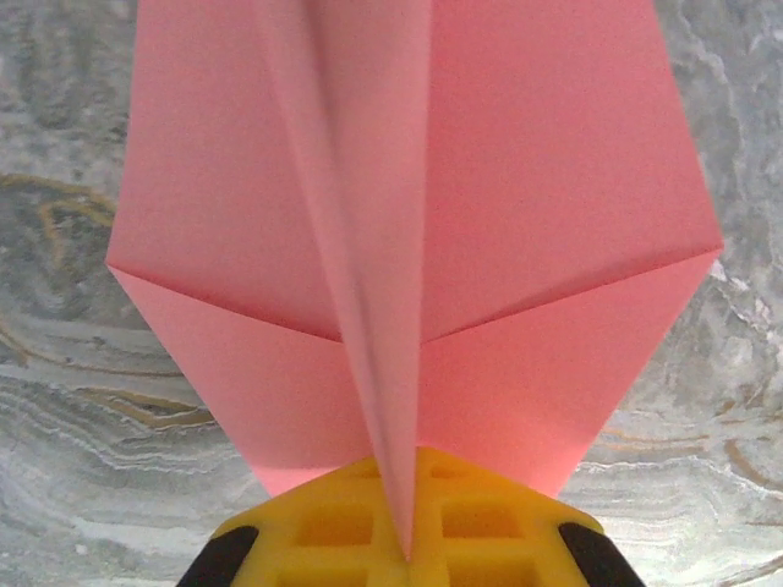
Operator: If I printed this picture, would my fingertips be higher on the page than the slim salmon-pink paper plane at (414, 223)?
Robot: No.
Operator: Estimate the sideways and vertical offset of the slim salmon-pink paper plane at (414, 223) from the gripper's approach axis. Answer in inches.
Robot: right 0.1; up 1.8
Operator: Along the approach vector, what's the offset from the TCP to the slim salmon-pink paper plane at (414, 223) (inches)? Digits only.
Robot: 0.5
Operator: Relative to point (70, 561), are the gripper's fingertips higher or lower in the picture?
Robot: Higher.
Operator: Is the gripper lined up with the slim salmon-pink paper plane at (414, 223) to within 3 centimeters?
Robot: No.
